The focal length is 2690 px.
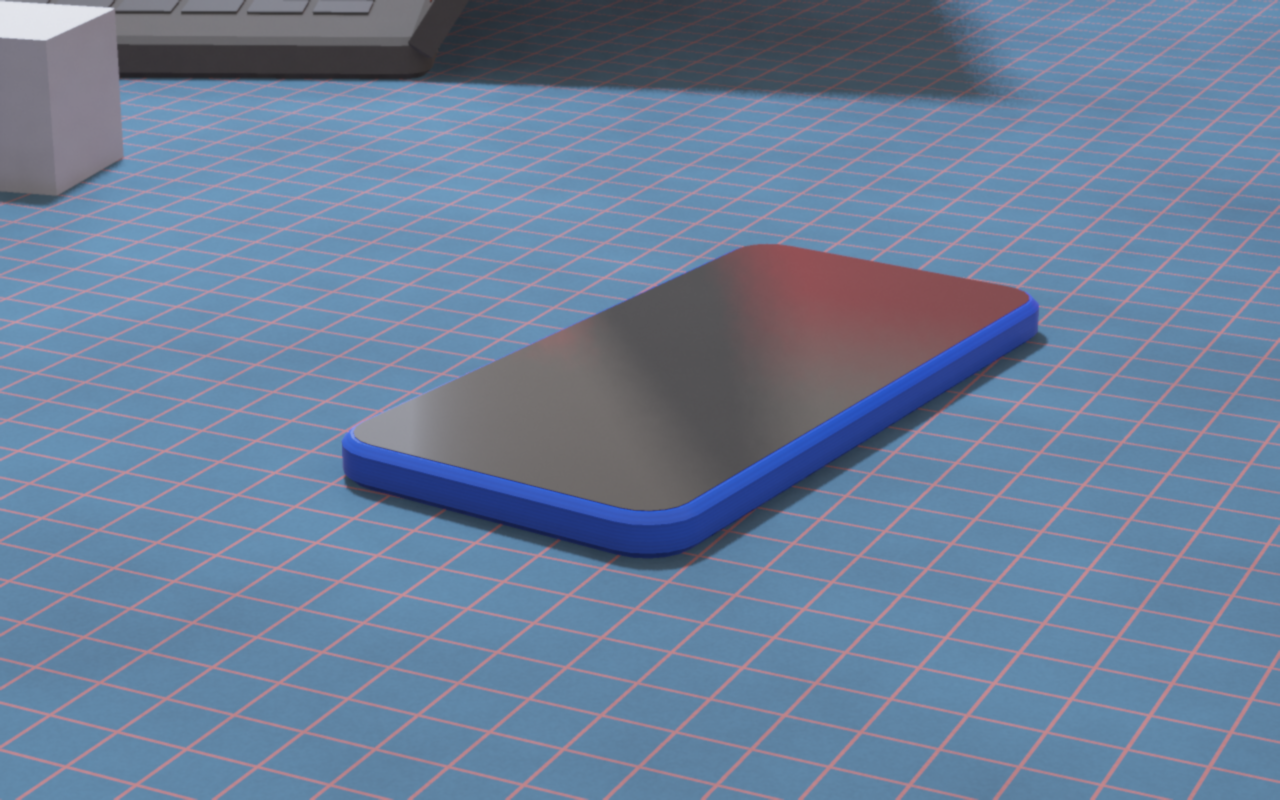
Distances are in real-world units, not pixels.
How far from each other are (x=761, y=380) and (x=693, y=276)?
6.5 cm

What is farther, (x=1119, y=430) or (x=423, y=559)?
(x=1119, y=430)

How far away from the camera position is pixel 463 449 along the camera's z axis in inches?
18.05

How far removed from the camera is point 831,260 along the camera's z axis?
563 mm

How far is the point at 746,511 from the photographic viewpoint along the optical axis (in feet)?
1.48

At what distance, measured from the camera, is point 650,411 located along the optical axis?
477mm

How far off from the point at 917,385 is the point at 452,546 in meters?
0.10

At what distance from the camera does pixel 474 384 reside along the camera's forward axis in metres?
0.49

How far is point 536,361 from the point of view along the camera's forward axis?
0.50 meters

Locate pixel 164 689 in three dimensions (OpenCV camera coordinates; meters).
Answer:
(-0.069, 0.042, 0.390)

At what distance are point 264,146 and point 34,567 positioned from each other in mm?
267

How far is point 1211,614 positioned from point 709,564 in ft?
0.26

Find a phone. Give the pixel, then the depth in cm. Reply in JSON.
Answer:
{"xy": [690, 398], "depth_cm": 48.3}

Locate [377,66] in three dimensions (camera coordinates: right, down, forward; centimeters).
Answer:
(-7.3, -9.3, 74.9)

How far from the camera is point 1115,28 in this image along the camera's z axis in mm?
822

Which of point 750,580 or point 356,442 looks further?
point 356,442

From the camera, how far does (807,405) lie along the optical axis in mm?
480

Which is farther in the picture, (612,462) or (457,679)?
(612,462)
